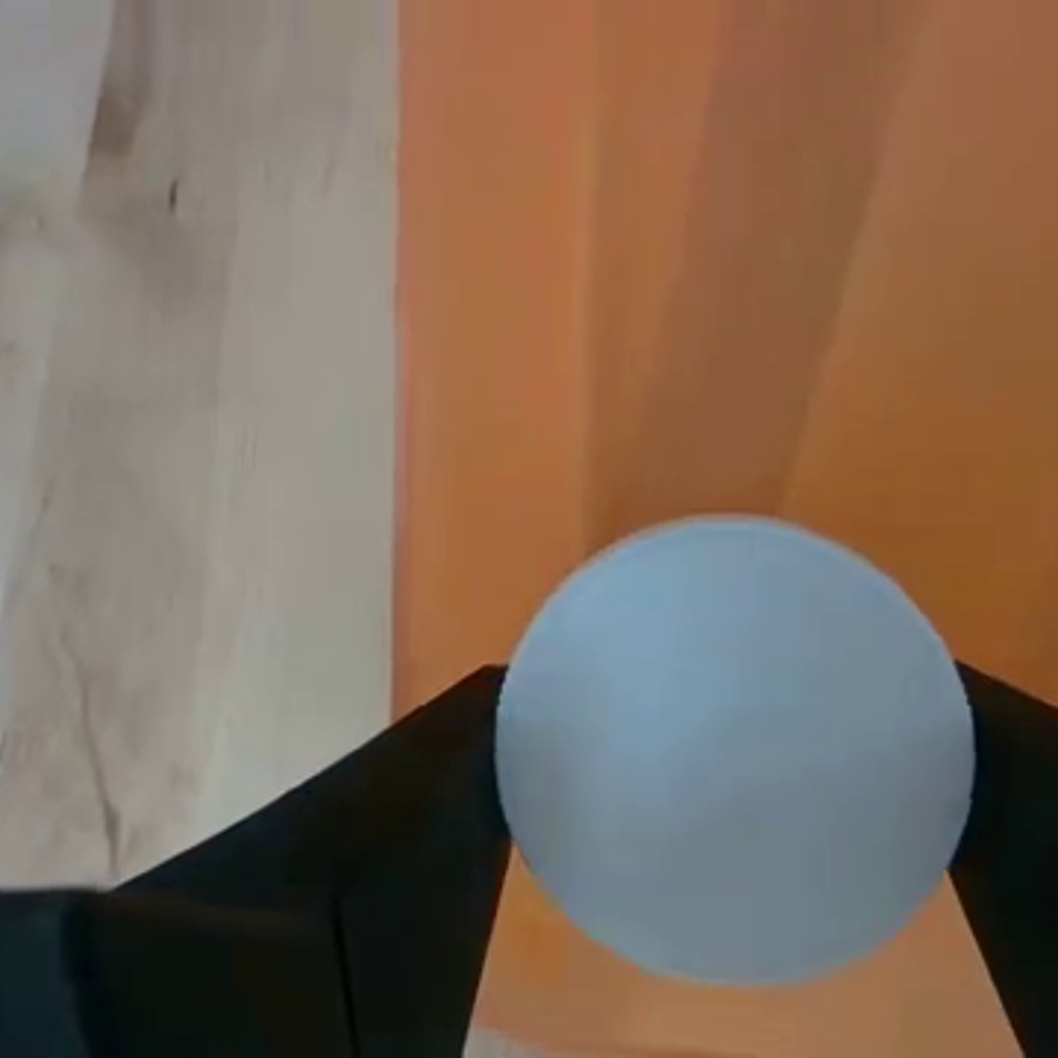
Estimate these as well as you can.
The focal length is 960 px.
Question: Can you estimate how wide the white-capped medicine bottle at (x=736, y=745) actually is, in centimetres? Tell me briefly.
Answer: The white-capped medicine bottle at (x=736, y=745) measures 4.5 cm across.

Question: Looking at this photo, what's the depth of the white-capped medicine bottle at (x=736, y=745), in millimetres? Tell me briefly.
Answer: Along the camera's viewing axis, the white-capped medicine bottle at (x=736, y=745) is 87 mm out.

